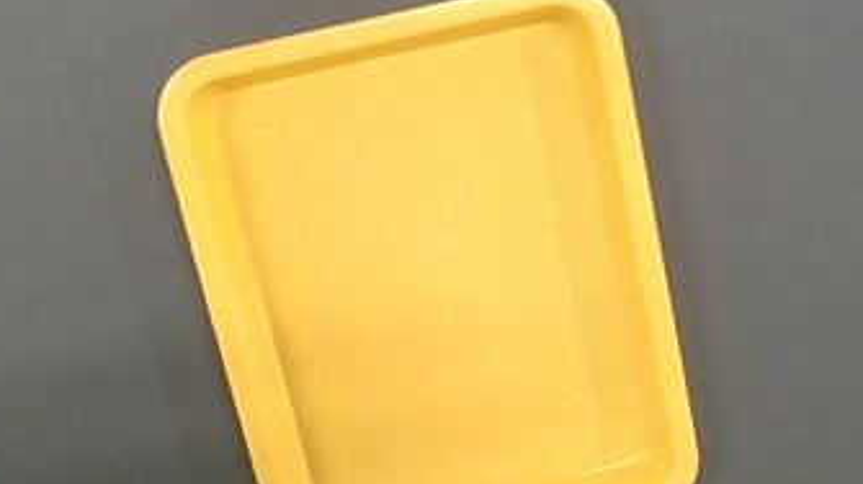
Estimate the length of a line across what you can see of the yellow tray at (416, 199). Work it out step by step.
Real size ≈ 26.3 cm
Opposite edges: (217, 331), (655, 237)
Apparent size = √((655 − 217)² + (331 − 237)²) = 448 px
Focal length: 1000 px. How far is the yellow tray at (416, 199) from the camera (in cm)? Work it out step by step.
Distance = focal length × real size / apparent size = 1000 × 26.3 / 448 = 58.7 cm
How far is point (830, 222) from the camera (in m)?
0.616
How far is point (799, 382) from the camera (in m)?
0.634
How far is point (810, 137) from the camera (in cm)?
60.7
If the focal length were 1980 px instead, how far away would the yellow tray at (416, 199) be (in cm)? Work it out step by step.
Distance = focal length × real size / apparent size = 1980 × 26.3 / 448 = 116.2 cm
